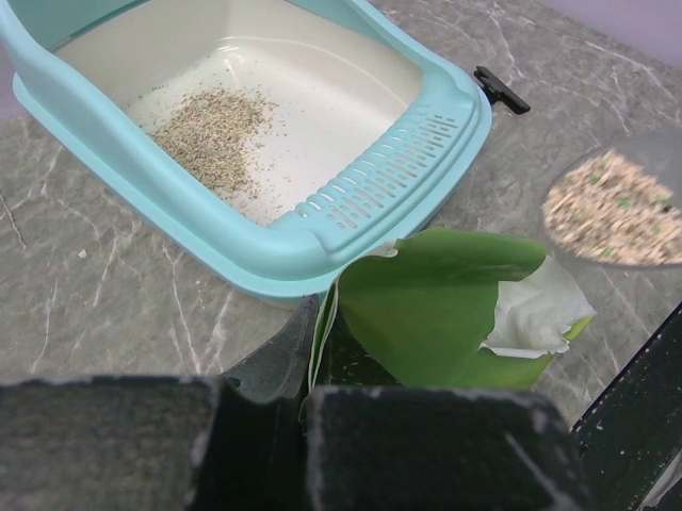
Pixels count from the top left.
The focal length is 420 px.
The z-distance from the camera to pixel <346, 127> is 0.530 meters.
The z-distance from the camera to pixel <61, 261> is 0.437 meters.
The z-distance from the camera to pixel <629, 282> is 0.412 meters.
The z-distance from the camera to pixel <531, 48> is 0.620 meters.
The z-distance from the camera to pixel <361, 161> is 0.371 meters.
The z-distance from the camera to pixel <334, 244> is 0.313 meters.
